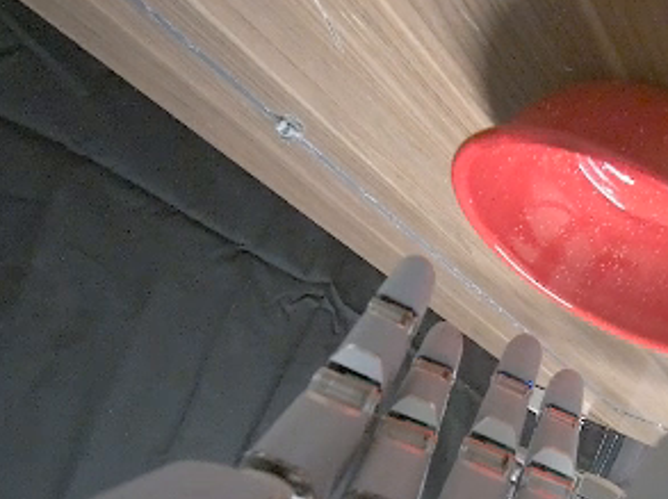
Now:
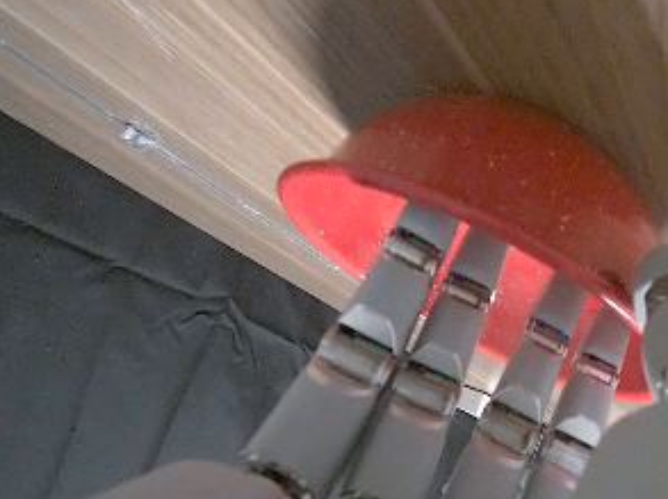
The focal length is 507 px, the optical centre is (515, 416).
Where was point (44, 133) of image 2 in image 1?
[199, 132]
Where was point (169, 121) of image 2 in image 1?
[320, 113]
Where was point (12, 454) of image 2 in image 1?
[147, 406]
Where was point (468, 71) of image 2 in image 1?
[604, 51]
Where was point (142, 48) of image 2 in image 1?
[319, 47]
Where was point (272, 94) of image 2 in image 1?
[423, 82]
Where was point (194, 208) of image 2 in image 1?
[315, 199]
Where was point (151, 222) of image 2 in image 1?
[274, 212]
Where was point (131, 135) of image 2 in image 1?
[282, 128]
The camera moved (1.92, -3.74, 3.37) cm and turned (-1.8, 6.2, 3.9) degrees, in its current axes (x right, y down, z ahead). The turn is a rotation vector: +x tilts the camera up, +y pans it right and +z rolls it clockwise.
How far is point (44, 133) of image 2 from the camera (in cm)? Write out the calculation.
Match in image 1: (199, 132)
Lens distortion: small, but non-square pixels can throw off triangulation
Depth by eye ≈ 51.2 cm
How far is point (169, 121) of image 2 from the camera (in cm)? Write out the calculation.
Match in image 1: (320, 113)
Lens distortion: small, but non-square pixels can throw off triangulation
Depth by eye ≈ 32.4 cm
